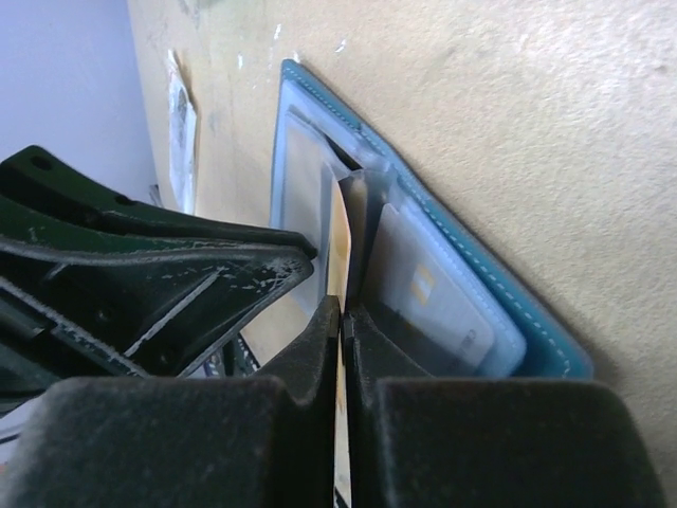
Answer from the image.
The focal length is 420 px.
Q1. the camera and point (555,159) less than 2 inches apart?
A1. no

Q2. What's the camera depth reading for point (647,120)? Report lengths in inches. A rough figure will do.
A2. approximately 3 inches

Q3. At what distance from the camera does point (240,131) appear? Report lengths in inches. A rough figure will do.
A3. approximately 10 inches

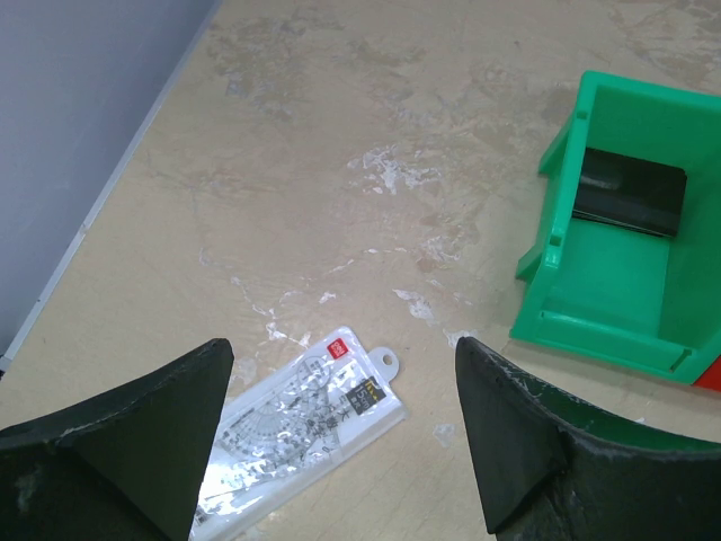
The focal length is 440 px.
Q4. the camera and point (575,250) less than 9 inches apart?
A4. no

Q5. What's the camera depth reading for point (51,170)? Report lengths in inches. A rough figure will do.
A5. approximately 14 inches

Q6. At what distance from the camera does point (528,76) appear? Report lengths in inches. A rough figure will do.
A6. approximately 15 inches

